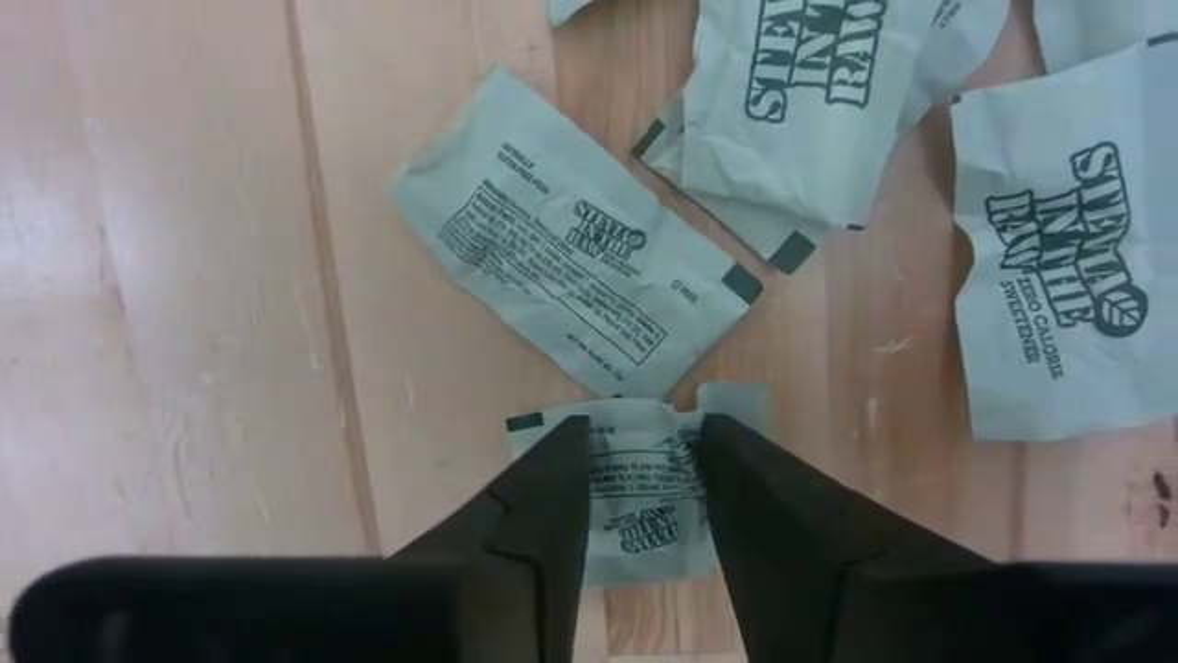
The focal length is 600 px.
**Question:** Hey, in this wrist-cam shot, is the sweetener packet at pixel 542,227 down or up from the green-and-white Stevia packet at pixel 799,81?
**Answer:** Down.

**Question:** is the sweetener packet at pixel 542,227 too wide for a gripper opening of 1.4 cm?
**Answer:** Yes.

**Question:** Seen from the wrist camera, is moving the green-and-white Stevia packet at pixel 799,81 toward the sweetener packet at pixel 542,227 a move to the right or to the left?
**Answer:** Left.

